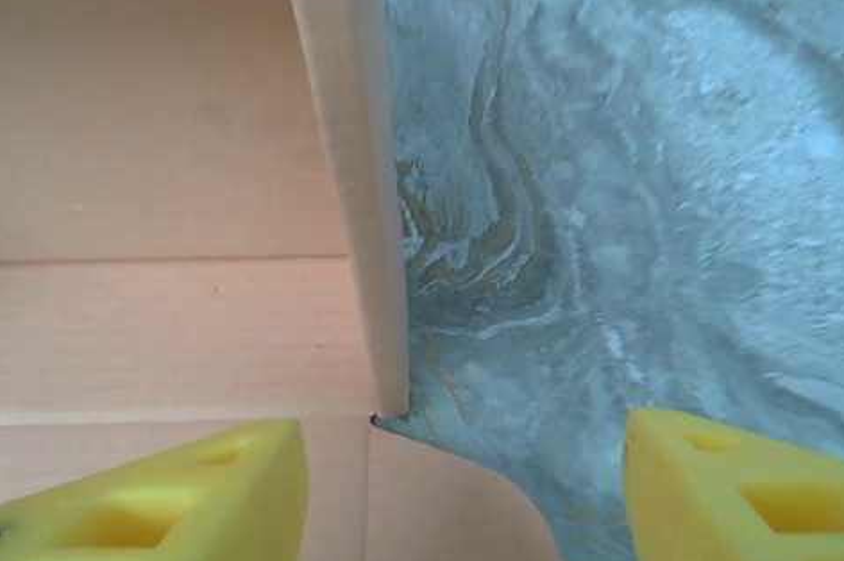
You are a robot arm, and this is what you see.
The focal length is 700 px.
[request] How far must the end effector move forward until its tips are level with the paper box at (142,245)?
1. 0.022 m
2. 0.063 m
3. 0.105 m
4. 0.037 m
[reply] 2
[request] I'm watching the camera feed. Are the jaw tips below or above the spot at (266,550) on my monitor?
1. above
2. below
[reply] 1
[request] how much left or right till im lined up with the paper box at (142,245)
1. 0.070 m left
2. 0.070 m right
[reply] 1
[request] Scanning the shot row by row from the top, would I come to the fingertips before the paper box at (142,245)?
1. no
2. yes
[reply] 1
